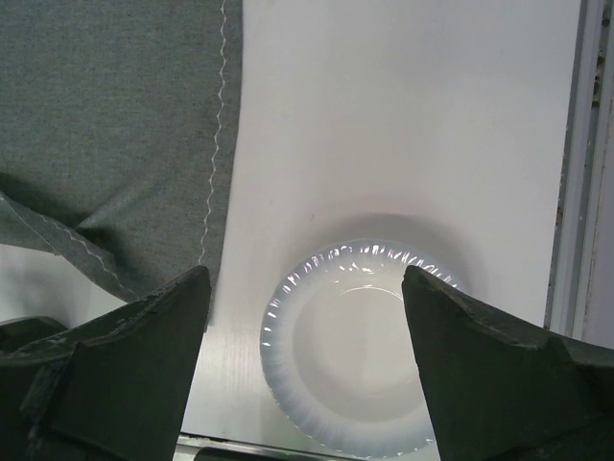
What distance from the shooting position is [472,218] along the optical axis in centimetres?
37.3

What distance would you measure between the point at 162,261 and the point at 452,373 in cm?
36.9

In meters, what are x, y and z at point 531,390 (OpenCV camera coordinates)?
(0.039, 0.028, 0.065)

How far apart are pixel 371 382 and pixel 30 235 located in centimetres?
41.5

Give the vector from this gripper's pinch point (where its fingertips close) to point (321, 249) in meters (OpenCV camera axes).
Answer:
(0.013, 0.001, 0.210)

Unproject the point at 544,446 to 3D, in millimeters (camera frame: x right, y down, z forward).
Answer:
(42, 38, 66)

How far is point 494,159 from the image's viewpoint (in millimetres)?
369

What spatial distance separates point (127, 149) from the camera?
1.346ft

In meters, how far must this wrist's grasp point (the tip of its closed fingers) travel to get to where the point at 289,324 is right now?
0.228

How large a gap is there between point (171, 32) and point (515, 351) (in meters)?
0.447

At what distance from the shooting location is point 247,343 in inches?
15.93

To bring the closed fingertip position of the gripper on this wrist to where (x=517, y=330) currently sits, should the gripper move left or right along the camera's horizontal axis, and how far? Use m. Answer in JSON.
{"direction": "right", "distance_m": 0.049}

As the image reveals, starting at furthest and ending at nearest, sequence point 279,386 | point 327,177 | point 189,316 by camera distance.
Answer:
point 327,177 > point 279,386 > point 189,316

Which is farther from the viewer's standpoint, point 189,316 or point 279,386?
point 279,386

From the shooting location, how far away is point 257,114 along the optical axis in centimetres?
39.3

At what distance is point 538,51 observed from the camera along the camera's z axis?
361 mm

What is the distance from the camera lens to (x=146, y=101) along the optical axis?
406 mm

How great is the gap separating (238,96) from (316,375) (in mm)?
299

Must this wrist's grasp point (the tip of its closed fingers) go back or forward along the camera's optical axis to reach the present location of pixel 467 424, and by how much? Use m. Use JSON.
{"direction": "back", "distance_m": 0.059}

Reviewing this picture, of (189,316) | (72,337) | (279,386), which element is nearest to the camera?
(72,337)

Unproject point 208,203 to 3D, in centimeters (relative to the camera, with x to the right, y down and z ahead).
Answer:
(-10.9, -2.9, 40.2)

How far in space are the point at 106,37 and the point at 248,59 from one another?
0.164 m

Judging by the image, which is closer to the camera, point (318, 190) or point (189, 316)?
point (189, 316)

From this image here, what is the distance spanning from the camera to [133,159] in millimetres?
410

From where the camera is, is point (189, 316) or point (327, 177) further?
point (327, 177)

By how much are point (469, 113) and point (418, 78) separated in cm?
6.2

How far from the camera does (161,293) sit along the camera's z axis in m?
0.110
